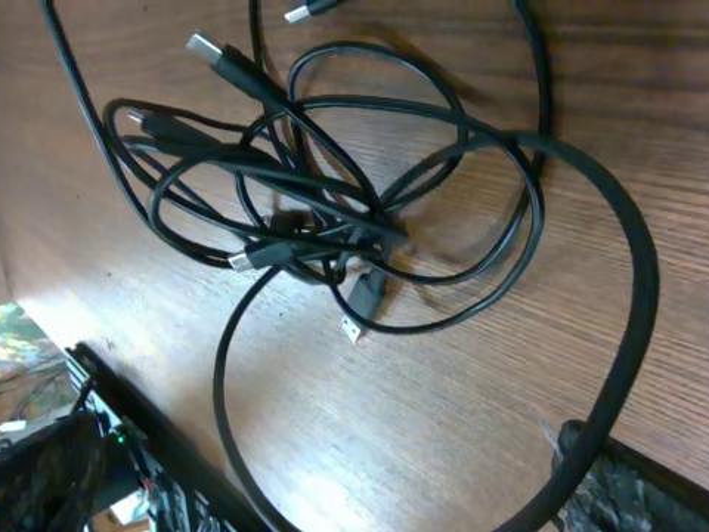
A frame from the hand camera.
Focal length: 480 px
Query: How far does the hand have to reach forward to get level with the small plug @ (368,293)?
Result: around 4.6 inches
Query: Are you pointing at the small plug @ (368,293) closely enough that the miss is under 2 inches? (Y/N)
Result: Y
